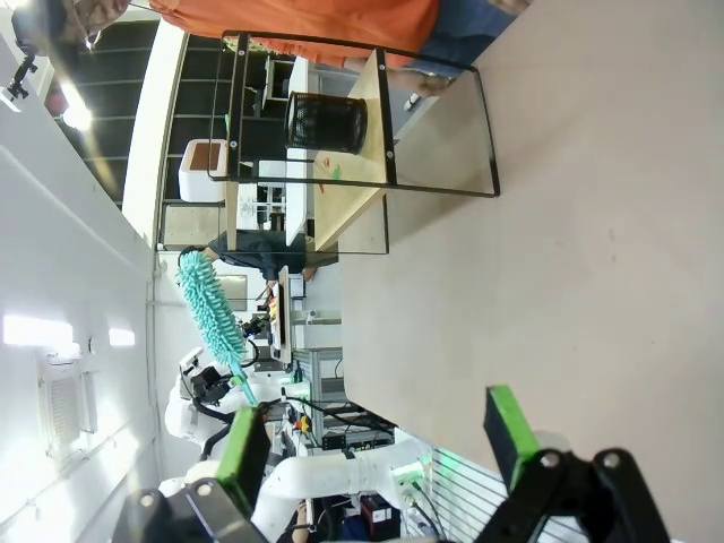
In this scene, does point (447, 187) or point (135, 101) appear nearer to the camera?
point (447, 187)

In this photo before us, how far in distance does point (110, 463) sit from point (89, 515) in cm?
76.7

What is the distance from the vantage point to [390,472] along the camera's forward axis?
0.960 metres

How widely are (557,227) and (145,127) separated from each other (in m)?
6.030

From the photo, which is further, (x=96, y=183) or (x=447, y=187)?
(x=96, y=183)

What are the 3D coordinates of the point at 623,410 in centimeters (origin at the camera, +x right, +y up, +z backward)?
(25.0, -12.4, -32.0)

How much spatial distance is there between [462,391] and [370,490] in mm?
536

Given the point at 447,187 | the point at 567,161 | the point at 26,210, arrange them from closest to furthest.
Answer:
the point at 567,161 < the point at 447,187 < the point at 26,210

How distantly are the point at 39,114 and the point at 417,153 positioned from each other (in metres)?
2.786

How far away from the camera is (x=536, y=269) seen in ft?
1.473

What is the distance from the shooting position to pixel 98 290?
334.6 cm

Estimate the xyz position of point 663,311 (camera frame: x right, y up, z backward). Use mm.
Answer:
(260, -27, -284)

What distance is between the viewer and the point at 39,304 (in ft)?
7.160

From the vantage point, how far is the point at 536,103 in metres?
0.426

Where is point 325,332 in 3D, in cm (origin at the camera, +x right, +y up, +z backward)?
(-29.9, -41.2, -319.8)

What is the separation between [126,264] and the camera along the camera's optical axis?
13.779ft

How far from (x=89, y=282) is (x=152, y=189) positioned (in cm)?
225.7

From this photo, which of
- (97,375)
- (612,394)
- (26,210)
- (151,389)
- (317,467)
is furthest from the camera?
(151,389)

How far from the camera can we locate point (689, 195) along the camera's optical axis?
252 mm

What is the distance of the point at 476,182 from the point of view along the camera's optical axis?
1.841 ft

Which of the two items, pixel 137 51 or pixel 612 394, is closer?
pixel 612 394

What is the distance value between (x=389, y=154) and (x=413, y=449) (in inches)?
32.41

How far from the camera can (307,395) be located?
2338 millimetres
